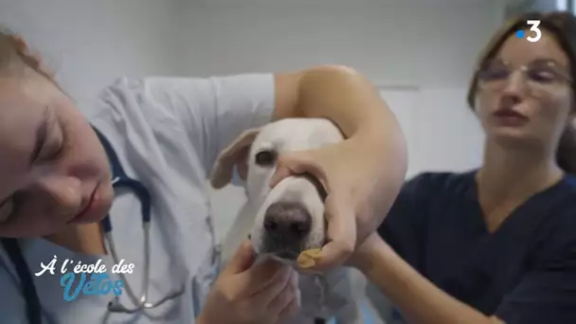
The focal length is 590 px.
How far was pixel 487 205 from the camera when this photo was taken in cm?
97

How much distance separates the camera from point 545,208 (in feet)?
2.92

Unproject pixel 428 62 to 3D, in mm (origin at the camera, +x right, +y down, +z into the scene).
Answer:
(486, -345, 2053)

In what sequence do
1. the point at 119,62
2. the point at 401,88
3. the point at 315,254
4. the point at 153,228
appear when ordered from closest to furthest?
the point at 315,254, the point at 153,228, the point at 119,62, the point at 401,88

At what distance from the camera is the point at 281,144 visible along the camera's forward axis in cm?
79

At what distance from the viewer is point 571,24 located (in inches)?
37.4

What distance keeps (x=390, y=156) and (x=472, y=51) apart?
63.2 inches

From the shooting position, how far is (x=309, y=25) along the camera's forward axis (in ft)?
6.75

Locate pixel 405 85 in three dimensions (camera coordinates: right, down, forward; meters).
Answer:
(0.40, -0.26, 2.04)

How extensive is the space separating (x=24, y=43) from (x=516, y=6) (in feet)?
5.19

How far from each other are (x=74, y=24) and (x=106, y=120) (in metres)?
0.44

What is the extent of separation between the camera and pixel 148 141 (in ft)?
2.45

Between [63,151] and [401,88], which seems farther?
[401,88]

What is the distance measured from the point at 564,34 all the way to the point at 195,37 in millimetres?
1400

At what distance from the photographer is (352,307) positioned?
0.86m

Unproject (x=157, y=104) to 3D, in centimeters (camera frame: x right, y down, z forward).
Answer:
(-17, -7, 76)

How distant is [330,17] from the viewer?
81.4 inches

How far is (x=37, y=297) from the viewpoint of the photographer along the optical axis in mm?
582

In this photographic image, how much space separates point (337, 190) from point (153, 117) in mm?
345

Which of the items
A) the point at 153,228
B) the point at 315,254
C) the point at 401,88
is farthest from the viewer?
the point at 401,88

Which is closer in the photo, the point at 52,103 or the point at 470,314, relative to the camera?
the point at 52,103

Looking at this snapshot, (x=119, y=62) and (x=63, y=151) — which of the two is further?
(x=119, y=62)

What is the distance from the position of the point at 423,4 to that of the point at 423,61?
0.19 metres
